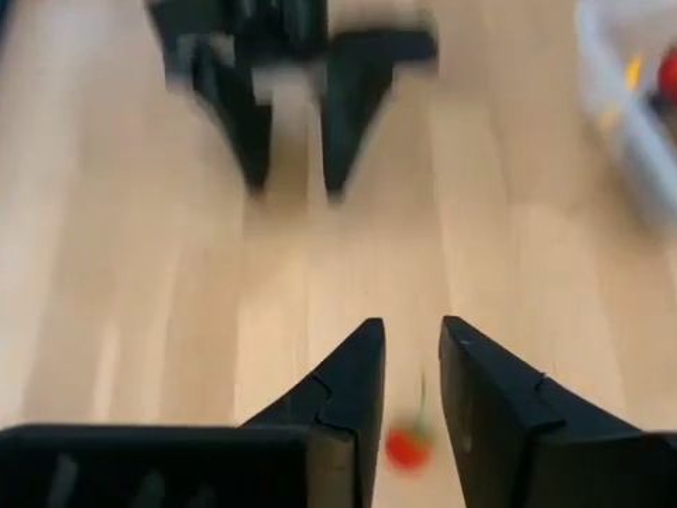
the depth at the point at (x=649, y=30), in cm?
34.7 cm
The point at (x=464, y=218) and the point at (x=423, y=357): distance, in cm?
10.1 cm
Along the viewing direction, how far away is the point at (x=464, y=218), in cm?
31.1 cm
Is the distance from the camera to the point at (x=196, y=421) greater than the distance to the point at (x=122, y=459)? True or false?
true
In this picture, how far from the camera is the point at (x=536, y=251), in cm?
29.3 cm
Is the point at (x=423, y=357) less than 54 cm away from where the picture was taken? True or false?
true
